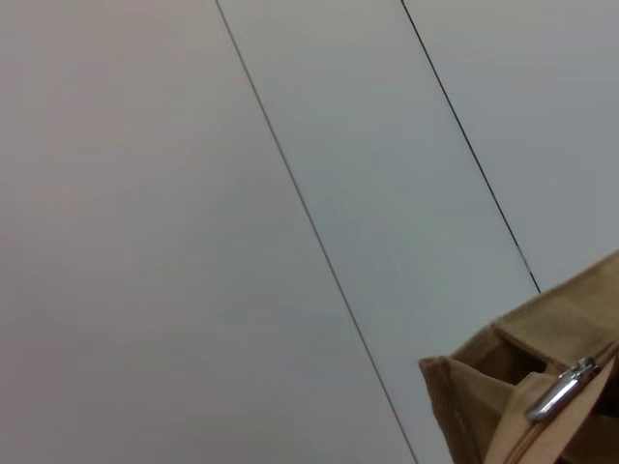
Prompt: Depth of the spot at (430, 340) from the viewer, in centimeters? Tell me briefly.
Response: Looks like 68 cm.

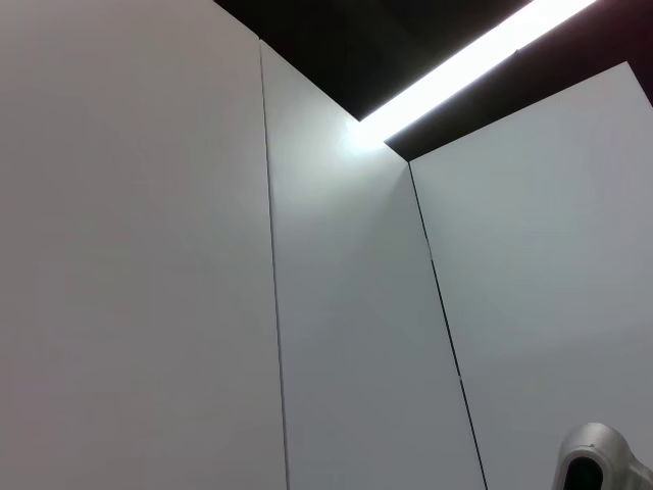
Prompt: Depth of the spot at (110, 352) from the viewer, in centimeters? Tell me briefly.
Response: Looks like 47 cm.

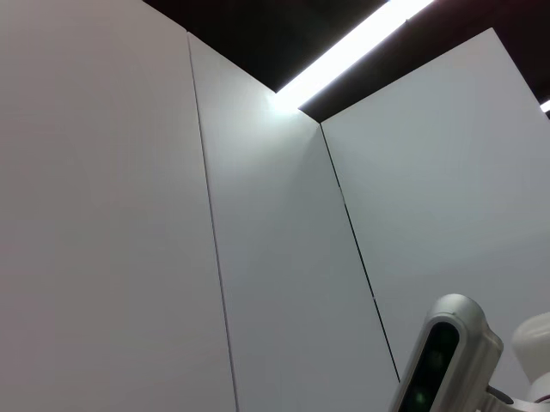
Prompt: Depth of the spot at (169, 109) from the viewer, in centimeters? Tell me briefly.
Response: Looks like 76 cm.

